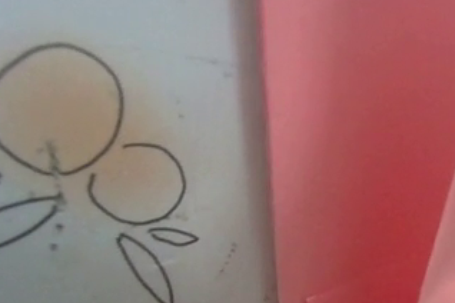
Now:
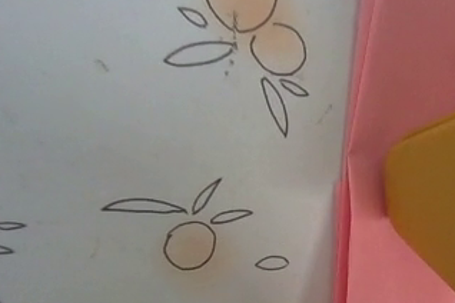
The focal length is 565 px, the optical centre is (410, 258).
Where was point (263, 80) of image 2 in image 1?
[121, 239]
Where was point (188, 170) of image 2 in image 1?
out of view
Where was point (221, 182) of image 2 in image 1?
out of view
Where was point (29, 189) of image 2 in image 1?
out of view
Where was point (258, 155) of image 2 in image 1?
out of view
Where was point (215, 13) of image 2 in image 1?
[13, 155]
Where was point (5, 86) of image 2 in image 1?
out of view
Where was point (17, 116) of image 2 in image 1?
out of view
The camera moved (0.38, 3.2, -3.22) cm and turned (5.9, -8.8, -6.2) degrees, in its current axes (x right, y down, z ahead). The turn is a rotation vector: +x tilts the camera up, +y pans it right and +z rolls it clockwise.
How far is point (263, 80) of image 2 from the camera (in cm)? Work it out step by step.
In image 1: (121, 239)
Lens distortion: small
Without the rotation = (121, 239) rotated by (-5.9, 8.8, 6.2) degrees = (224, 272)
Parallax in y = 272 - 80 = 192 px
Pixels from centre = 272 - 258 = 14 px
Depth = (focal length * move down - pixels from centre * move ahead) / parallax = (565 * 3.2 - 14 * (-3.22)) / 192 = (1808 - (-45.08)) / 192 = 1853.08 / 192 = 9.7 cm
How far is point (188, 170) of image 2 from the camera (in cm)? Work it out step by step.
In image 1: out of view, so can't triangulate
Estimated depth ~ 9.1 cm
